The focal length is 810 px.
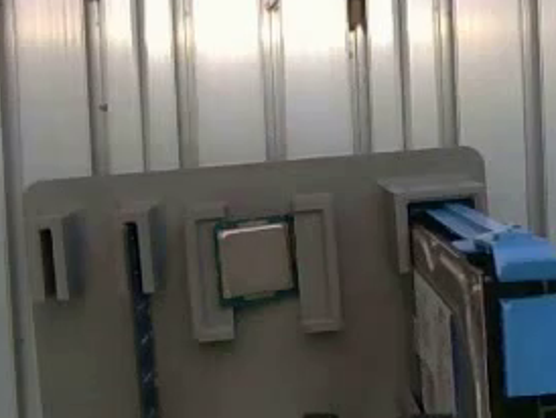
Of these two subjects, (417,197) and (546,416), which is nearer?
(546,416)

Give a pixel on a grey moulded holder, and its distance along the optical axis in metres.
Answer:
[236,402], 0.372 metres

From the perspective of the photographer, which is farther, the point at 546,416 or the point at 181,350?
the point at 181,350

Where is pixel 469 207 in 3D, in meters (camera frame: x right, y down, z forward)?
(0.079, -0.001, 0.329)

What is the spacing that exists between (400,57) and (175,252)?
135 mm

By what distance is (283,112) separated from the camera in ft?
1.21

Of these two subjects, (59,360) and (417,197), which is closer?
(417,197)

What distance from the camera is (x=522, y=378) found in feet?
0.70

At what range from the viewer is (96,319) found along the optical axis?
1.214 ft

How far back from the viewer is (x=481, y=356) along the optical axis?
22.1 cm

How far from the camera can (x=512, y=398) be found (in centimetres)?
21.8

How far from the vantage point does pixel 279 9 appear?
364mm

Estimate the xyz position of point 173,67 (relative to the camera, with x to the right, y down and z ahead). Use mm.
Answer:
(-47, -64, 365)

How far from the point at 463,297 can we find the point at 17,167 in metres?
0.23

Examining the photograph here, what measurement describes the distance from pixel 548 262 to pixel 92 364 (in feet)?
0.76

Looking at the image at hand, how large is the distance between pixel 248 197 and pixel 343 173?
4.4cm

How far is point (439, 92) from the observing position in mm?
367

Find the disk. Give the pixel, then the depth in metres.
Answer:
[449,331], 0.262 metres

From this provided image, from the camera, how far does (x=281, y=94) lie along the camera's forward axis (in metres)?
0.37
